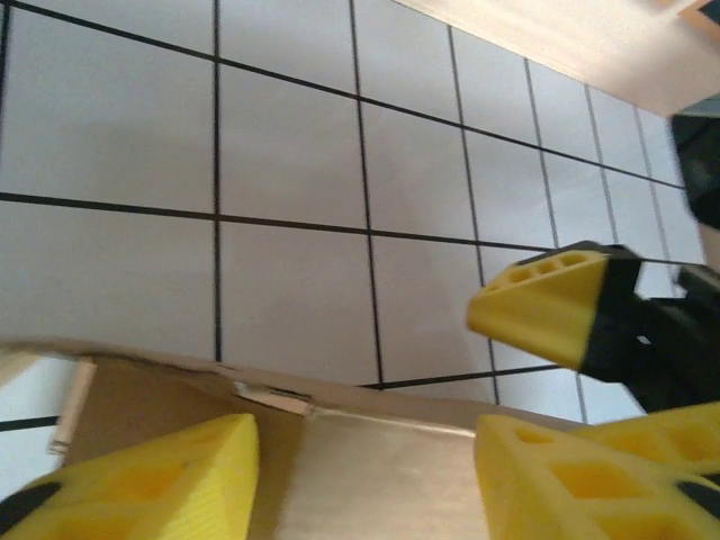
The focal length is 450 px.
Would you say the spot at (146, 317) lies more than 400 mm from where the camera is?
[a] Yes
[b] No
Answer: b
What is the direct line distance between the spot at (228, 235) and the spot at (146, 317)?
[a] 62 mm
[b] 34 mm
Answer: a
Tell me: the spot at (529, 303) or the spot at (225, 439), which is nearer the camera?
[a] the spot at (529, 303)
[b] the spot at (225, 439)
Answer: b
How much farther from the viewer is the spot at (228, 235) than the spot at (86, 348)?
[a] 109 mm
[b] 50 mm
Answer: b
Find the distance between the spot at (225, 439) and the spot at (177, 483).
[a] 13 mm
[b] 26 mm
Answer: a
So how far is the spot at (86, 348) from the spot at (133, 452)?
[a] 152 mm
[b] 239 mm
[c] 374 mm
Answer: a
